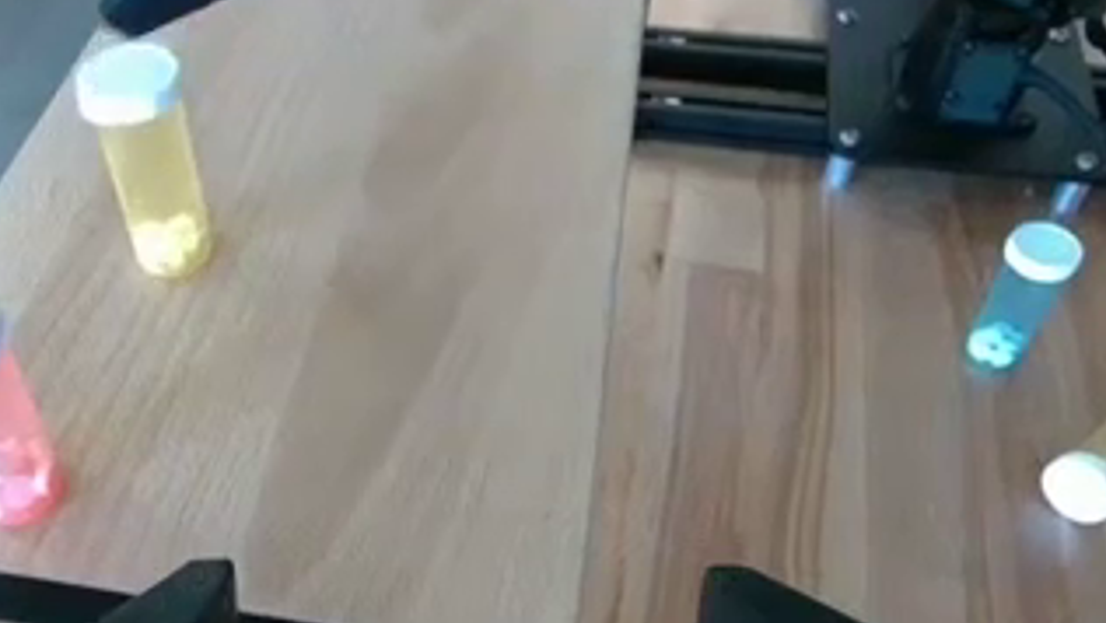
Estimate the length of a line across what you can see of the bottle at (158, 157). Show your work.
Physical size ≈ 2.4 cm
Edges: (105, 168), (194, 151)
Apparent size = √((194 - 105)² + (168 - 151)²) = 91 px
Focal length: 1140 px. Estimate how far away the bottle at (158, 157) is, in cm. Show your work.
Depth = focal length × physical size / apparent size = 1140 × 2.4 / 91 = 30.1 cm
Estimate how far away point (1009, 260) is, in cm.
44.4
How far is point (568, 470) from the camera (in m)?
0.279
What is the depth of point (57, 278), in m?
0.334
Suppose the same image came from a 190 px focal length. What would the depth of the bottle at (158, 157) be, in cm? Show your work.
Depth = focal length × physical size / apparent size = 190 × 2.4 / 91 = 5.0 cm
